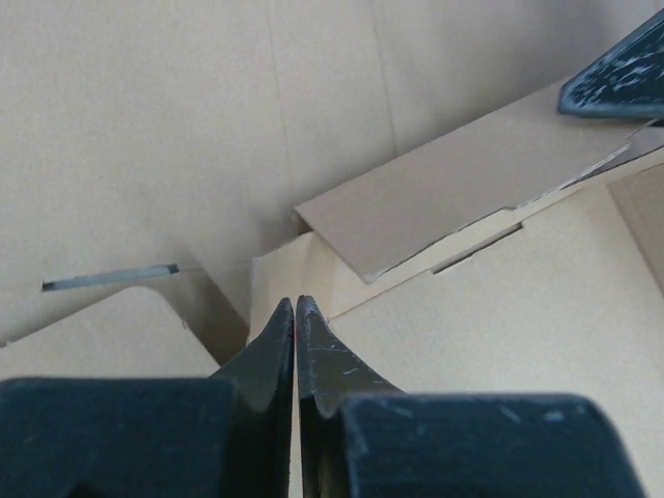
Input: How far apart are the point at <302, 145> and the point at <90, 195> in real space, point to point? Answer in inches. Roughly is fine.
Output: about 4 in
Input: what depth is the point at <302, 145> at
Answer in inches. Roughly is fine.
Output: about 9 in
Input: The point at <352, 296> is how far from the camera? Answer in inches. Roughly is fine.
Output: about 9 in
Input: the point at <604, 134> vs the point at <403, 294>, which is further away
Output: the point at <403, 294>
Input: closest to cam between the point at <90, 195> and the point at <515, 26>?
Output: the point at <90, 195>
Input: Range to the point at <105, 307>? Answer in inches. Roughly is fine.
Output: about 8 in
